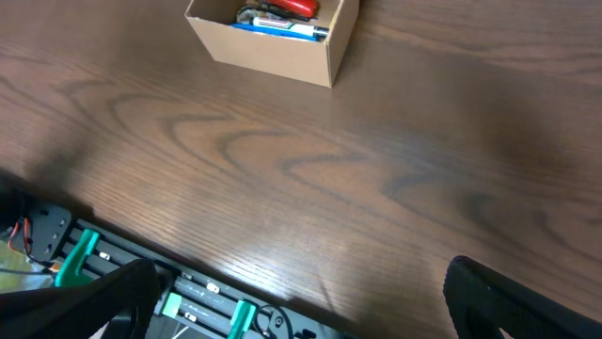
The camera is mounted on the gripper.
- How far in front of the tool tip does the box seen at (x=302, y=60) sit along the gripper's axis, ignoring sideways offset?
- Approximately 13.3 inches.
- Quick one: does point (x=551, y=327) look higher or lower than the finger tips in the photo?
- Lower.
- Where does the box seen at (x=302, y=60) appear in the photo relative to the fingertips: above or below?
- Above.
